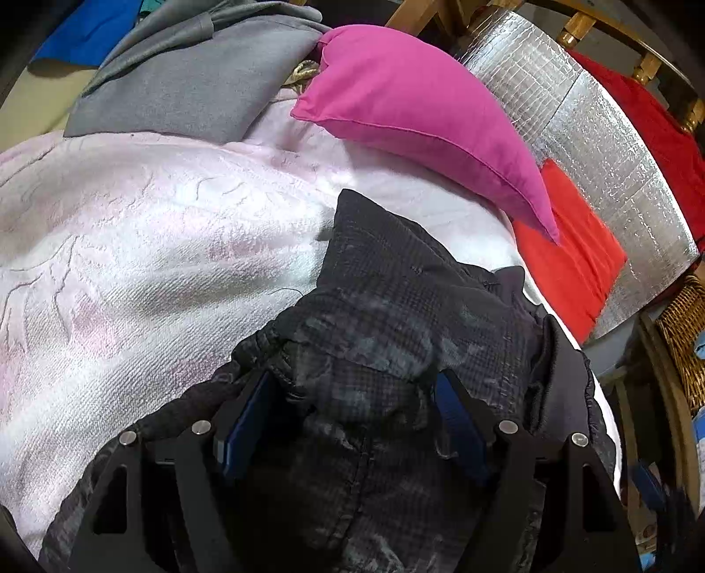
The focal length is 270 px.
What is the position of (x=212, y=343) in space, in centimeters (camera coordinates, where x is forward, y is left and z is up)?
(12.0, 7.0, -2.0)

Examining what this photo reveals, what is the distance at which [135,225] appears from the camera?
0.131 meters

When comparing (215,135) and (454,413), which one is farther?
(215,135)

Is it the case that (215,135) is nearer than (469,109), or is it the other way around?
(469,109)

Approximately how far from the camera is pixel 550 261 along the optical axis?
0.495m

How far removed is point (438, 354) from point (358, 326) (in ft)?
0.128

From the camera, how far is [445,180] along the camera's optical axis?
31.0cm

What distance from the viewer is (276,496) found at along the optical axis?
7.6cm

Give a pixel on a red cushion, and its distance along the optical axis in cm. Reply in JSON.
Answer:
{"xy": [573, 273], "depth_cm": 49.5}

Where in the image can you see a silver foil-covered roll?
(594, 146)

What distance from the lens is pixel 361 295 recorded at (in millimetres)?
114

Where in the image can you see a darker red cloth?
(651, 128)

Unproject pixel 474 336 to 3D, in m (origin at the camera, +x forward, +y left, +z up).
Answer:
(0.126, -0.061, -0.017)

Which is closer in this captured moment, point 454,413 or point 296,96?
point 454,413

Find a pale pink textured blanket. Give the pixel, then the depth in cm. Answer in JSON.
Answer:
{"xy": [131, 264], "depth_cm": 11.5}

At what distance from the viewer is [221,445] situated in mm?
60

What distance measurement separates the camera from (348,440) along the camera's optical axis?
0.320 ft

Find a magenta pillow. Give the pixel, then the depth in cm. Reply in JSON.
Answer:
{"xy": [419, 118], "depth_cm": 19.6}

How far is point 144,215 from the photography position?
0.139 m

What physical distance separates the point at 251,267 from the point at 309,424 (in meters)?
0.104

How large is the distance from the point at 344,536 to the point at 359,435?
4.2cm

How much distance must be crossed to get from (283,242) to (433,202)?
20.8 centimetres
